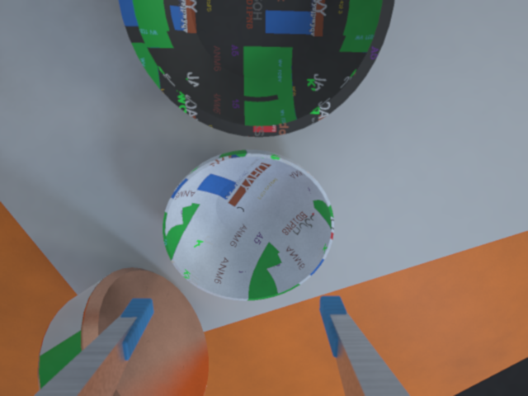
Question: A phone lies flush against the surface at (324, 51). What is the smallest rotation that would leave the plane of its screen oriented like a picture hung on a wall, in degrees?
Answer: about 47°

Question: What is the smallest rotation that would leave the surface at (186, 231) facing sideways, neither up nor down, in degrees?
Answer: about 38°

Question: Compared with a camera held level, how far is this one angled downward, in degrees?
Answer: about 64°

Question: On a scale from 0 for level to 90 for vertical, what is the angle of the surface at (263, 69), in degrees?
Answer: about 0°

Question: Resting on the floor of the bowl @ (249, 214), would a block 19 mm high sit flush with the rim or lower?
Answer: yes

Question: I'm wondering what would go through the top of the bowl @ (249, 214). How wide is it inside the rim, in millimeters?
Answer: about 81 mm

